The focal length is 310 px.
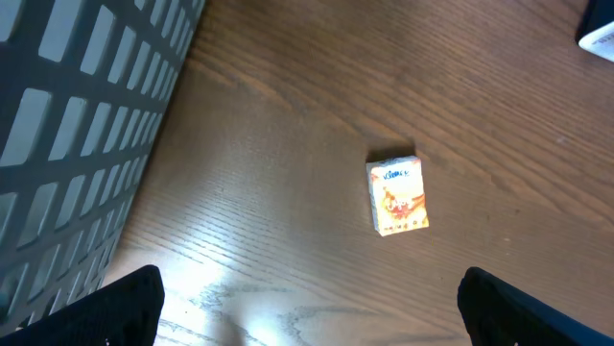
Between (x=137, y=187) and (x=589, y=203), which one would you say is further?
(x=589, y=203)

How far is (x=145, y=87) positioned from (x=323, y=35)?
0.195m

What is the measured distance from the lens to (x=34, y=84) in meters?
0.095

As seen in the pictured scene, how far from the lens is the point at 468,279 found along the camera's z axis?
0.297ft

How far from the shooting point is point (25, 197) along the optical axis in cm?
11.1

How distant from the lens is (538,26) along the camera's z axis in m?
0.346

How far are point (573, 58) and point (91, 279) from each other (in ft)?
1.738

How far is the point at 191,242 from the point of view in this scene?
32.1 cm

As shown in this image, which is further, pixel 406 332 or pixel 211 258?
pixel 406 332

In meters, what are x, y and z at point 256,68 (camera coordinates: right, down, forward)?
(-0.053, -0.106, 0.312)

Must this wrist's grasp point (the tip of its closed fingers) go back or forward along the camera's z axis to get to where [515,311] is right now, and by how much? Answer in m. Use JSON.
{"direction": "back", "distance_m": 0.025}

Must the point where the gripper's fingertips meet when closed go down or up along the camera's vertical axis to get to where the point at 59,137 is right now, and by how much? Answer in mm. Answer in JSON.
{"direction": "up", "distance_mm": 48}

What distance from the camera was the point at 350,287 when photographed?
0.349m

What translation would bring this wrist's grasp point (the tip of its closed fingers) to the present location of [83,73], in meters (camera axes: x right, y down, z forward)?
(-0.085, -0.072, 0.023)

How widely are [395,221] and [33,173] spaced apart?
0.283 metres

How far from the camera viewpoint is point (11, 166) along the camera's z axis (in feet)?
0.324

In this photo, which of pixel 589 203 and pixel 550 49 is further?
pixel 589 203

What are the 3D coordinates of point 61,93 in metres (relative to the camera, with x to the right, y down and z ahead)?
(-0.088, -0.029, 0.110)

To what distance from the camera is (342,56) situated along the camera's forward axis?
322 millimetres

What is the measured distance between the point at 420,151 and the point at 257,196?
0.604 feet

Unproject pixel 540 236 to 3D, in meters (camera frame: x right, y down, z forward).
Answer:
(0.281, 0.076, 0.374)

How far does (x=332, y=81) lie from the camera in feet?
1.061

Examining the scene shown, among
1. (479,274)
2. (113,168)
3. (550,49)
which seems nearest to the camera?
(479,274)

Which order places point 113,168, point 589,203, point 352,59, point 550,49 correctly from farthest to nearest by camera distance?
point 589,203
point 550,49
point 352,59
point 113,168

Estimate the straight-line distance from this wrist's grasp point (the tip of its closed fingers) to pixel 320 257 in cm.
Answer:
25.3

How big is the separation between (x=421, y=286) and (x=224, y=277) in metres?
0.224

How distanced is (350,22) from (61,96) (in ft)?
0.913
